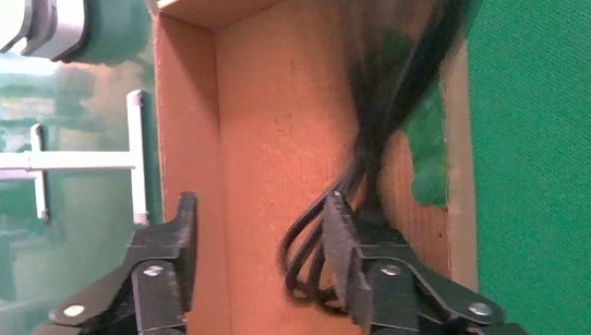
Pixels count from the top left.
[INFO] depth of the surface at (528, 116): 22 centimetres
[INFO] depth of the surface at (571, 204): 22 centimetres
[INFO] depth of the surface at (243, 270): 33 centimetres
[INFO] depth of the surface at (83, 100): 200 centimetres
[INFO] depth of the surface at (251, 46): 32 centimetres
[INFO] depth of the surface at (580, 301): 21 centimetres
